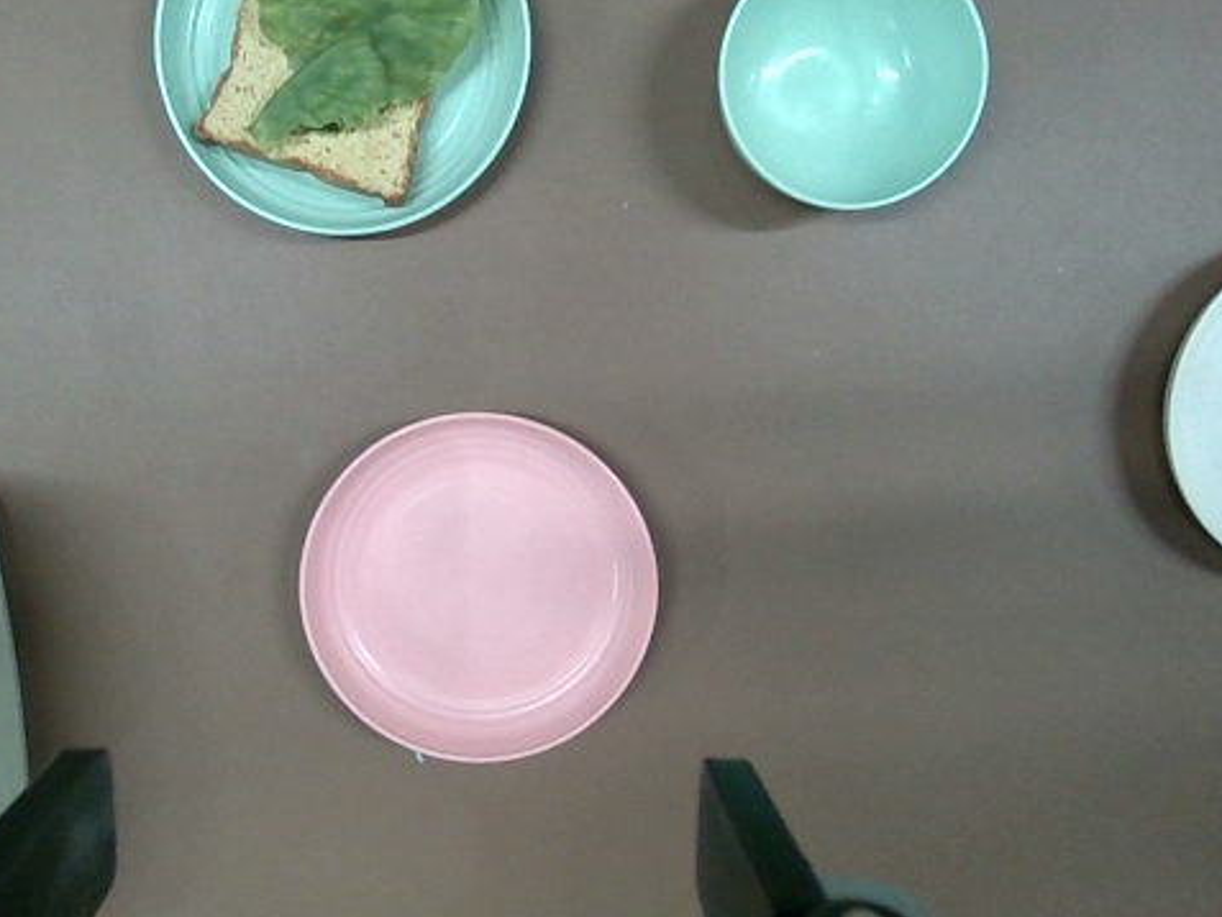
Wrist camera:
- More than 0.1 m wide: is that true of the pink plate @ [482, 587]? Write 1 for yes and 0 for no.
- 1
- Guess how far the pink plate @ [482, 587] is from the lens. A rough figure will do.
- About 0.57 m.
